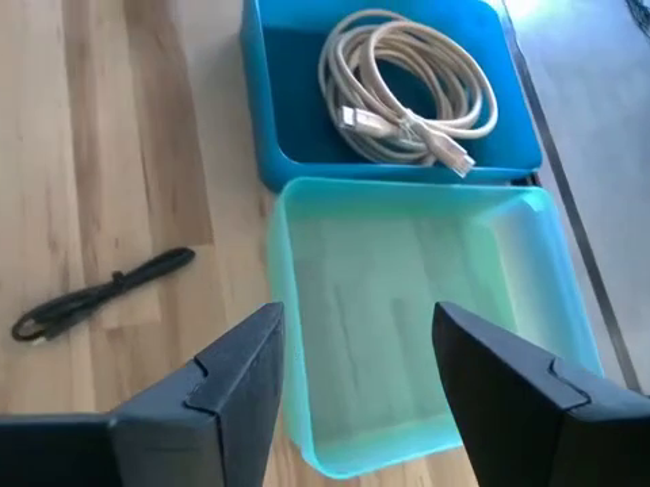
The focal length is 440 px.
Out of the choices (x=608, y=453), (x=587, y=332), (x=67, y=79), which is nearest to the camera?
(x=608, y=453)

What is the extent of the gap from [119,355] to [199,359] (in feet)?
0.780

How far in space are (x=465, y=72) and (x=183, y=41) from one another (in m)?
0.254

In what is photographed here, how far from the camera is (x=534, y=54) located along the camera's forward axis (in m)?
2.121

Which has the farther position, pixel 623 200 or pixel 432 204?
pixel 623 200

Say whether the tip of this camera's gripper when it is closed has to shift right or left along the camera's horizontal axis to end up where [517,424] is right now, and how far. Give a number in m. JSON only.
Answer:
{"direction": "right", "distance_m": 0.021}

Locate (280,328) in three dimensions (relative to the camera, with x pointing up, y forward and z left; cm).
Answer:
(-1.8, 9.4, 0.9)

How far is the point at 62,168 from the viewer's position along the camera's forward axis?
297mm

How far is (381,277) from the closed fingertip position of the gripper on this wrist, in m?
0.262

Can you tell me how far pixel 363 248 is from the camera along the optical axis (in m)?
0.370

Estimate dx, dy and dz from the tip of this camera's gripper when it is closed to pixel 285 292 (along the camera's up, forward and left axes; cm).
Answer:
(-1.2, 17.0, 3.5)

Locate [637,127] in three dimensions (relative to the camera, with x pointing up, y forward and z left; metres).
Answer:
(0.608, 2.288, -1.639)

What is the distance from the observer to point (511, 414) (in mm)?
71

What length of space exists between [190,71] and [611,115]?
2.498 m

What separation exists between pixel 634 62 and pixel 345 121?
2923 mm

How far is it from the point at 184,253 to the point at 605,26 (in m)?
3.005

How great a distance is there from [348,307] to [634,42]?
3082 mm

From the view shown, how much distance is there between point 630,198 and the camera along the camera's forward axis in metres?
2.095

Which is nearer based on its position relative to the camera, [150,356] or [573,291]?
[150,356]

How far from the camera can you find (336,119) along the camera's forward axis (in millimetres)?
379

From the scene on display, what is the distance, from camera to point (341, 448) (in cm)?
31.6

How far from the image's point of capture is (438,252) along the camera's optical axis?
0.398 m

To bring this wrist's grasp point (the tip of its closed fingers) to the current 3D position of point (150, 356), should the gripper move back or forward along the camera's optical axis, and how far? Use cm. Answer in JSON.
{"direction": "forward", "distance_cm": 17.6}

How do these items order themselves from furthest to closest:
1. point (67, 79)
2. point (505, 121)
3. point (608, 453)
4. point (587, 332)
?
point (505, 121) > point (587, 332) > point (67, 79) > point (608, 453)

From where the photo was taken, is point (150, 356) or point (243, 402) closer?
point (243, 402)

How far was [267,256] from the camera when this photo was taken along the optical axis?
335 millimetres

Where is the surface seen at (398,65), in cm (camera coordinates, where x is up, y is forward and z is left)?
(17.6, 43.3, -7.3)
